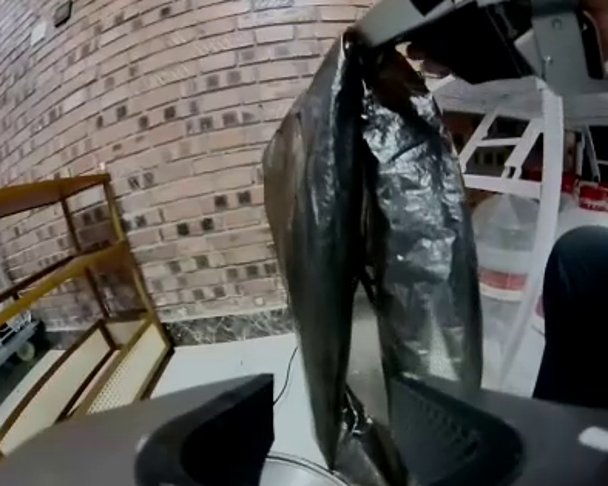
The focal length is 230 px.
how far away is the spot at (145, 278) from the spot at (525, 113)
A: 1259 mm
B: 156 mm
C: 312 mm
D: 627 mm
A: 1259 mm
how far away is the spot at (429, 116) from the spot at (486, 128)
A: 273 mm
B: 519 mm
B: 519 mm
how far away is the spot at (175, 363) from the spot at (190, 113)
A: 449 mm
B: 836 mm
B: 836 mm
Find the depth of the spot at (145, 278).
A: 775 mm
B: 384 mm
A: 775 mm
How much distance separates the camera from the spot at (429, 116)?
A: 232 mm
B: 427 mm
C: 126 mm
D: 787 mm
C: 126 mm
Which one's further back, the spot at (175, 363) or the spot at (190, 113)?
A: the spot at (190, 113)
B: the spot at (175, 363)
B: the spot at (175, 363)
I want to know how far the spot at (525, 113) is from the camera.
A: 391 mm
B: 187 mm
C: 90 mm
A: 391 mm
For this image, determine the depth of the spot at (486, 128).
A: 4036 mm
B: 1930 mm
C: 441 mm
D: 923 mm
C: 441 mm
